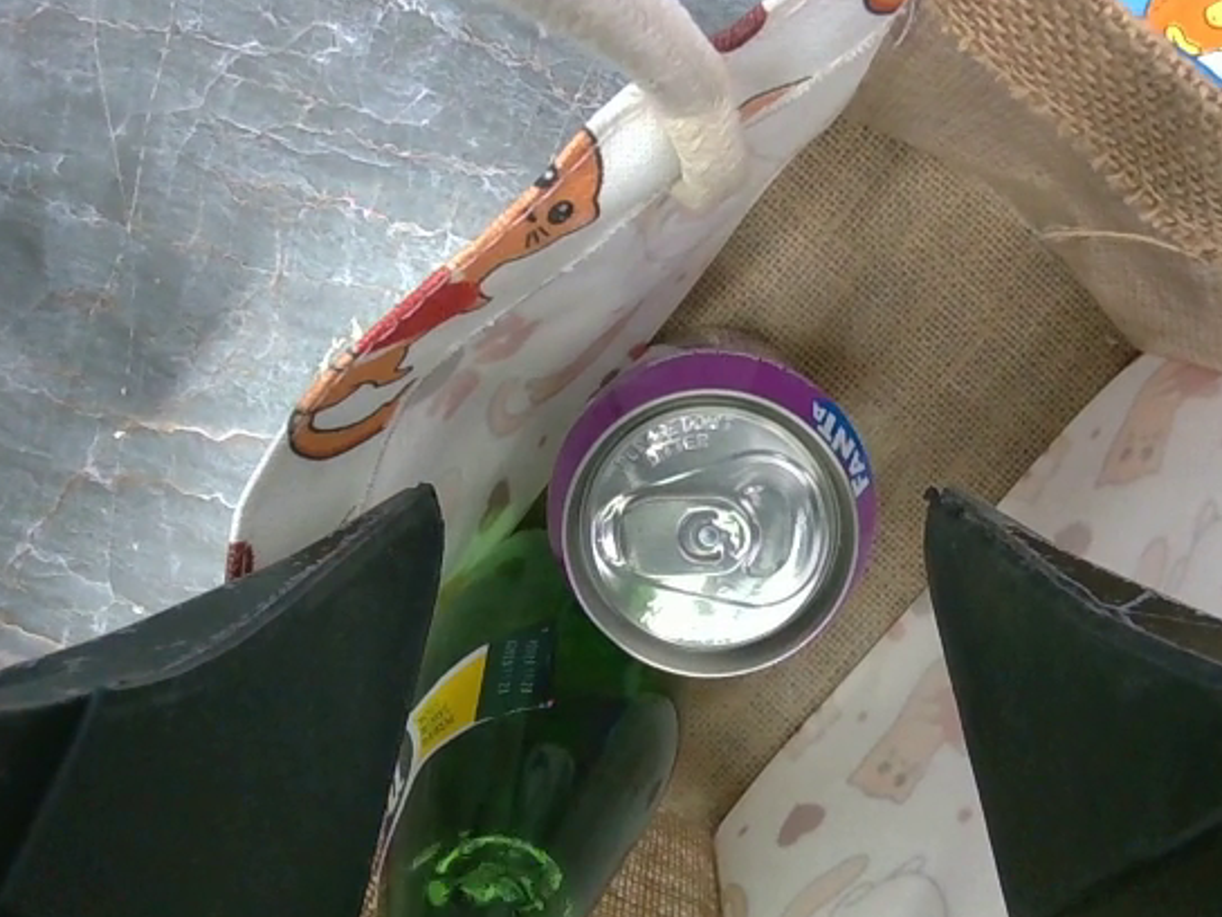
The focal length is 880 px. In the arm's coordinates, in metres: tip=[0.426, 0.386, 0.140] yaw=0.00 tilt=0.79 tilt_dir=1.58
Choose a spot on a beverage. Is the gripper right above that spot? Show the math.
Beverage: pixel (708, 495)
Where the gripper would land: (681, 507)
Gap right in the image ≈ 0.005 m
Gap up in the image ≈ 0.003 m
Image right, in the arm's axes = (cos(yaw), sin(yaw)) = (cos(0.00), sin(0.00)) = (1.000, 0.000)
Image up, in the arm's axes = (-sin(yaw), cos(yaw)) = (0.000, 1.000)
Move = gap right × image right + gap up × image up = 0.005 × (1.000, 0.000) + 0.003 × (0.000, 1.000) = (0.005, 0.003) m
Goal = tip + move = (0.426, 0.386) + (0.005, 0.003) = (0.431, 0.389) m
Length of the move = √(0.005² + 0.003²) = 0.006 m
Lined up (within 0.02 m)? 0.006 < 0.02, so yes
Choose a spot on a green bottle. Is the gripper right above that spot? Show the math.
Green bottle: pixel (540, 747)
Where the gripper would land: (681, 507)
Gap right in the image ≈ -0.026 m
Gap up in the image ≈ -0.044 m
Image right, in the arm's axes = (cos(yaw), sin(yaw)) = (cos(0.00), sin(0.00)) = (1.000, 0.000)
Image up, in the arm's axes = (-sin(yaw), cos(yaw)) = (0.000, 1.000)
Move = gap right × image right + gap up × image up = -0.026 × (1.000, 0.000) + (-0.044) × (0.000, 1.000) = (-0.026, -0.044) m
Goal = tip + move = (0.426, 0.386) + (-0.026, -0.044) = (0.400, 0.342) m
Length of the move = √((-0.026)² + (-0.044)²) = 0.051 m
Lined up (within 0.02 m)? 0.051 ≥ 0.02, so no
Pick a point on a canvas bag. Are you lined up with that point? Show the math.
Canvas bag: pixel (1018, 122)
Where the gripper would land: (681, 507)
Gap right in the image ≈ 0.057 m
Gap up in the image ≈ 0.067 m
Image right, in the arm's axes = (cos(yaw), sin(yaw)) = (cos(0.00), sin(0.00)) = (1.000, 0.000)
Image up, in the arm's axes = (-sin(yaw), cos(yaw)) = (0.000, 1.000)
Move = gap right × image right + gap up × image up = 0.057 × (1.000, 0.000) + 0.067 × (0.000, 1.000) = (0.057, 0.067) m
Goal = tip + move = (0.426, 0.386) + (0.057, 0.067) = (0.483, 0.453) m
Length of the move = √(0.057² + 0.067²) = 0.088 m
Lined up (within 0.02 m)? 0.088 ≥ 0.02, so no
